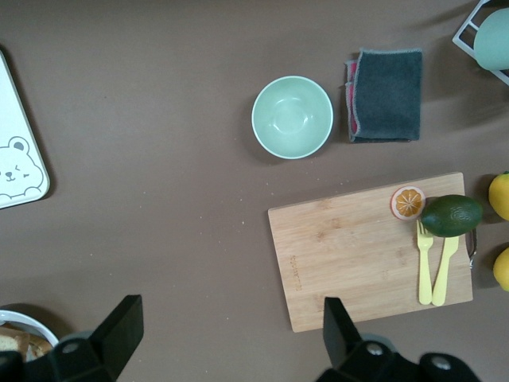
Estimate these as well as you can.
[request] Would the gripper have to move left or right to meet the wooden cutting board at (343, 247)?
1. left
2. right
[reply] 2.
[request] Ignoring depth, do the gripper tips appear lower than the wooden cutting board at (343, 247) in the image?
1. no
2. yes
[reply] 2.
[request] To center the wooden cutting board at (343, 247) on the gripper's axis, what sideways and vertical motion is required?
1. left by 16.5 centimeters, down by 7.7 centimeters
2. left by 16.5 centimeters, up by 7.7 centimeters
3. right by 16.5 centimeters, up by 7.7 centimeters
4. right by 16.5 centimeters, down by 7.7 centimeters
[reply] 4.
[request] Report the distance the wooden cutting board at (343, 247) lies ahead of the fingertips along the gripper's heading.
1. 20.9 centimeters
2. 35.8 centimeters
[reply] 2.
